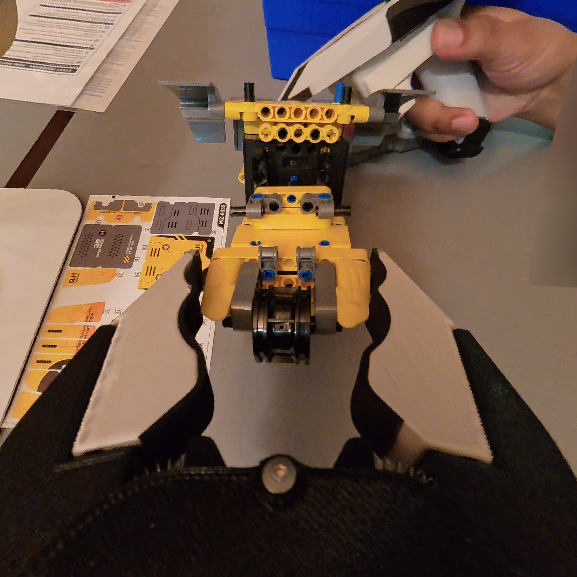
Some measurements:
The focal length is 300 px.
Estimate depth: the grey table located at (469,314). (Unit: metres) About 0.231 m from the camera.
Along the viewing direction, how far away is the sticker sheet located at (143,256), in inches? 9.7 in from the camera.
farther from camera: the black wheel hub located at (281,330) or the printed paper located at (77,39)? The printed paper is further away.
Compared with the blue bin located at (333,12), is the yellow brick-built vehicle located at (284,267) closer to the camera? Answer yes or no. yes
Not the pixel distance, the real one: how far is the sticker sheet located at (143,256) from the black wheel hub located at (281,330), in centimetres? About 18.5 cm.
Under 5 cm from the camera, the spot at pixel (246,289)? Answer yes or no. no
